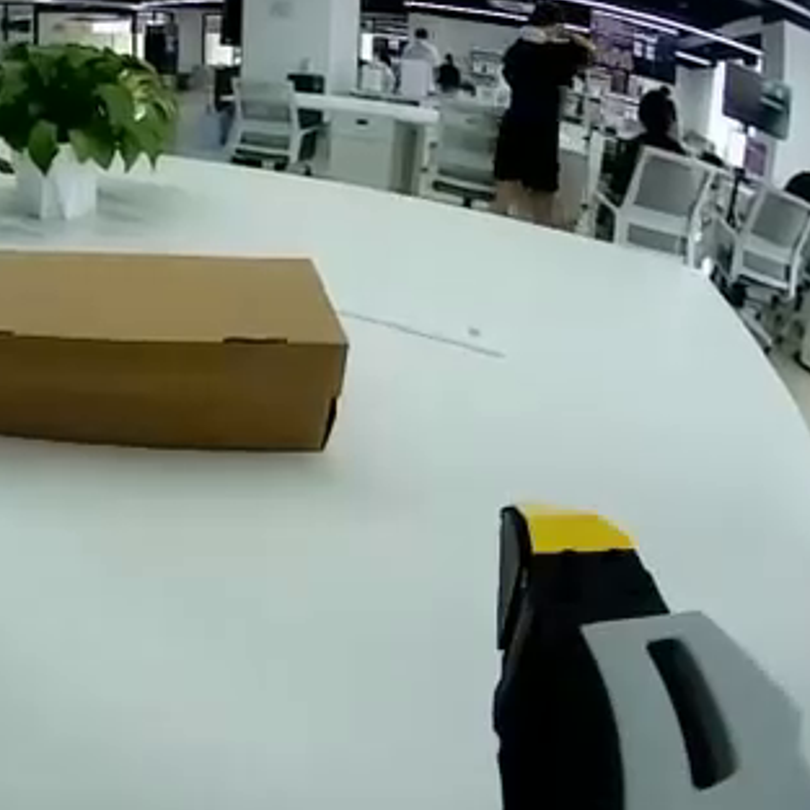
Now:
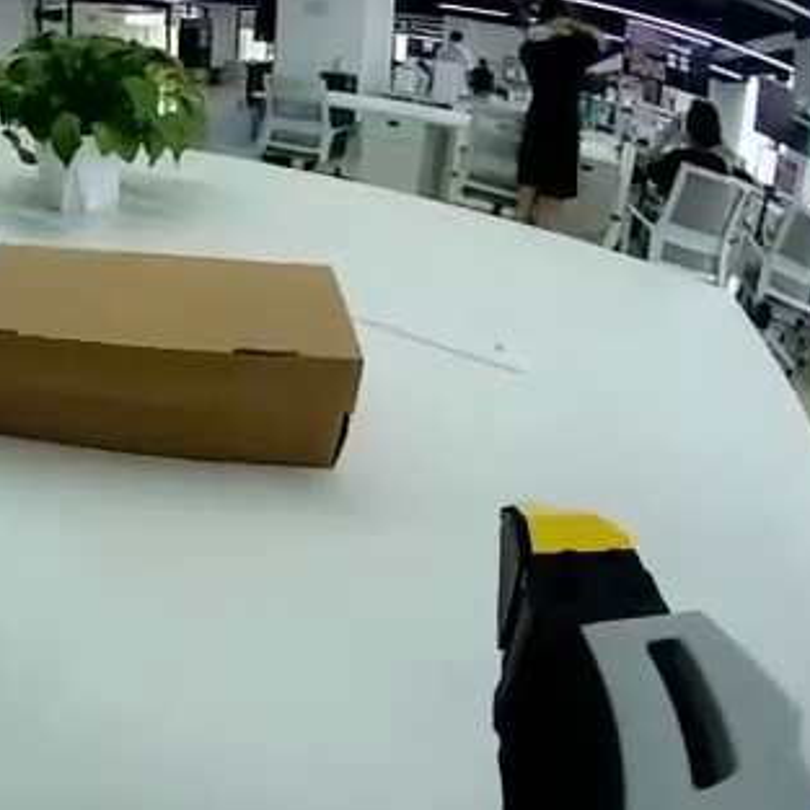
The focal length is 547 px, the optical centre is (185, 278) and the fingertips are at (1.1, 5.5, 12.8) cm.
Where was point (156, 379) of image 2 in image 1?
[149, 371]
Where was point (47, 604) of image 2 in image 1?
[53, 594]
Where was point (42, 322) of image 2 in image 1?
[35, 322]
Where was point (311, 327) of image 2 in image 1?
[296, 316]
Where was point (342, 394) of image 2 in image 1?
[329, 378]
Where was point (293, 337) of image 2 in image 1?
[279, 326]
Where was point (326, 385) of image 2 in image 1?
[313, 370]
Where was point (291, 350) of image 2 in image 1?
[278, 337]
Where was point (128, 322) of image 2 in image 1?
[117, 318]
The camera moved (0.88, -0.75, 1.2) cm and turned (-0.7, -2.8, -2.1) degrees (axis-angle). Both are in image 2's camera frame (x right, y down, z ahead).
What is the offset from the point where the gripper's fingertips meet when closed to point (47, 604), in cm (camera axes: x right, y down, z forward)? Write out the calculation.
In image 1: (53, 594)
Lens distortion: too large to triangulate
Depth by eye ≈ 24.8 cm
Right of the camera ≈ -7.4 cm
Down from the camera ≈ 17.5 cm
From the fingertips = (right, down, depth) − fingertips = (-7.4, 17.5, 24.8) − (1.1, 5.5, 12.8) = (-8.5, 12.0, 12.0) cm
Is that point where the fingertips would close? no
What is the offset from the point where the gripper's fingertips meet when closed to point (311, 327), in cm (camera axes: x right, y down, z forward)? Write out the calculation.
In image 1: (296, 316)
Lens distortion: small
Without the rotation = (296, 316) rotated by (0.7, 2.8, 2.1) degrees = (323, 314)
Shift in y = 314 − 327 = -13 px
Pixels from centre = 314 − 278 = 36 px
Depth = (focal length × move down − pixels from centre × move ahead) ÷ shift = (547 × (-0.75) − 36 × 1.2) ÷ (-13) = (-410.25 − 43.2) ÷ (-13) = -453.45 ÷ (-13) = 34.9 cm
Right of the camera ≈ 8.2 cm
Down from the camera ≈ 3.2 cm
From the fingertips = (right, down, depth) − fingertips = (8.2, 3.2, 34.9) − (1.1, 5.5, 12.8) = (7.1, -2.3, 22.1) cm
Is that point where the fingertips would close? no
